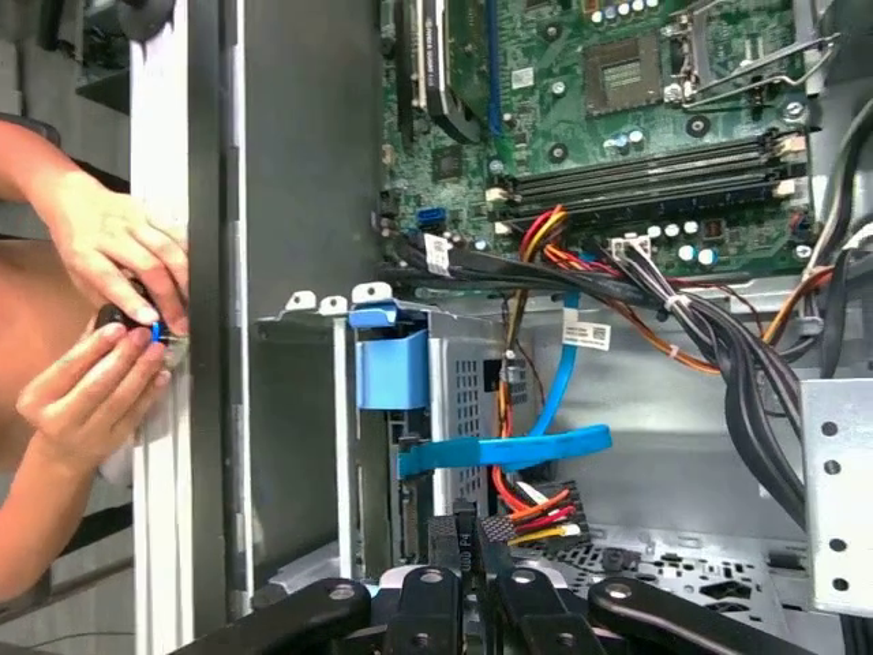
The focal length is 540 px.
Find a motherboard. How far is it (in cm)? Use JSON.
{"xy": [649, 116], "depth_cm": 29.8}
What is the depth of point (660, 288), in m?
0.23
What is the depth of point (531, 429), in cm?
27.3
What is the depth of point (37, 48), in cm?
191.5
